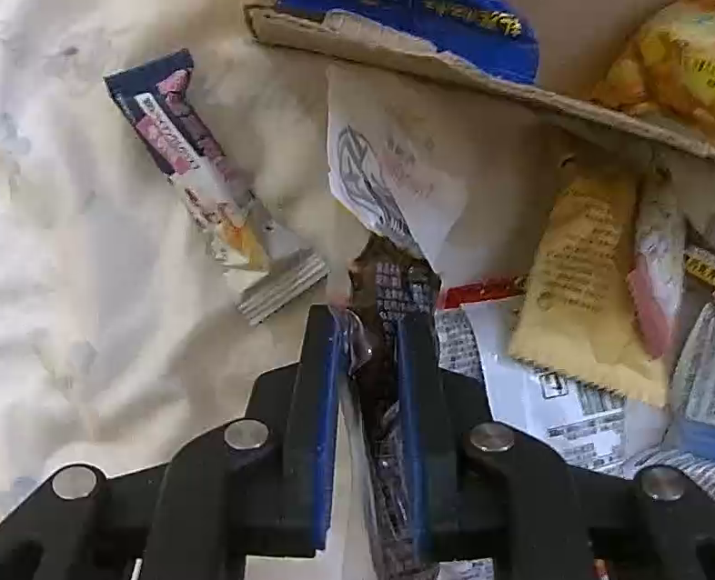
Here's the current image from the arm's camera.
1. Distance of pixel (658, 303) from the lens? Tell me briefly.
Seen from the camera, pixel (658, 303) lies at a depth of 16.4 centimeters.
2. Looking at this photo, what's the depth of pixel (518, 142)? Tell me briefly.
The depth of pixel (518, 142) is 19.9 centimeters.
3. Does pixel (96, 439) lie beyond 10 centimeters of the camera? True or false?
True.
